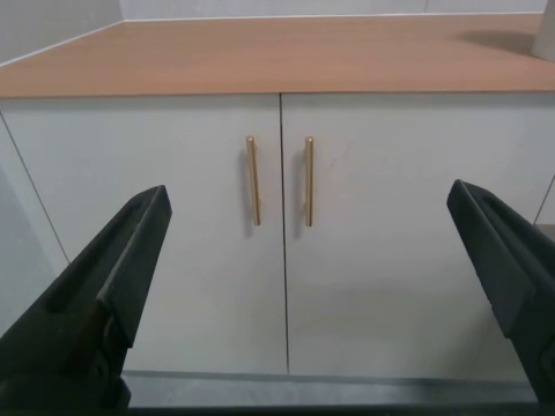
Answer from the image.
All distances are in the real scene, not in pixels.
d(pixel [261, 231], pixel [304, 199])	9.7cm.
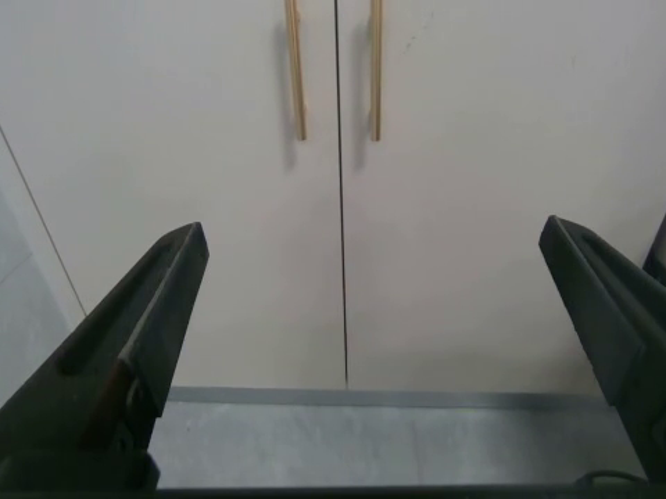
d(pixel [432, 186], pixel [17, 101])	49.2cm.
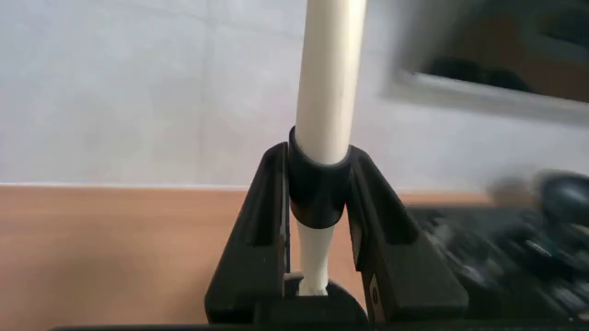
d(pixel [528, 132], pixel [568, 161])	36.8cm.
